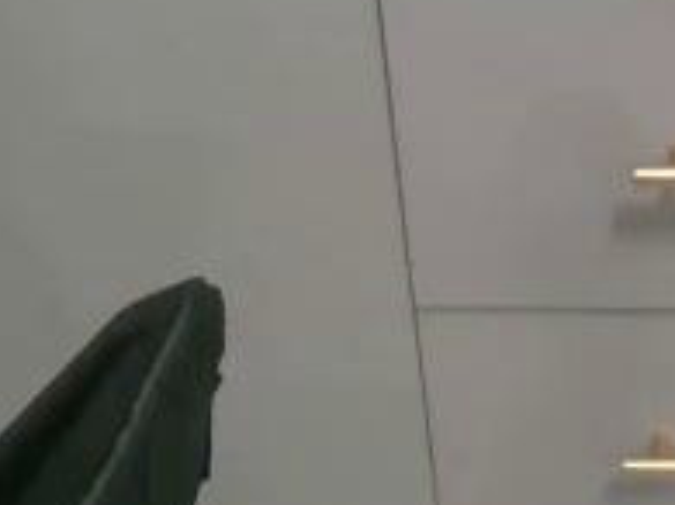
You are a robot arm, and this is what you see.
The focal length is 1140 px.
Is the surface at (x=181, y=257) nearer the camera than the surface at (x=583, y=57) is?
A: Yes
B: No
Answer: B
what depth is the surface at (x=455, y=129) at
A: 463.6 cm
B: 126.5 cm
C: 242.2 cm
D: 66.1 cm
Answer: D
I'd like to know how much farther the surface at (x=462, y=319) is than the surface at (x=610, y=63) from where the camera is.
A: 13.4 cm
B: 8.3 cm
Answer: A
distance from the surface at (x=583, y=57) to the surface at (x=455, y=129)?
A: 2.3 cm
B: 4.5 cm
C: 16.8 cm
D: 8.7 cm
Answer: D
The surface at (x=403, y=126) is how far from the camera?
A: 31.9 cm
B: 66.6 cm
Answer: B
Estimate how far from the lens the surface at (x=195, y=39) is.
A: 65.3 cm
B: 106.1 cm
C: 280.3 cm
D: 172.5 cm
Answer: A
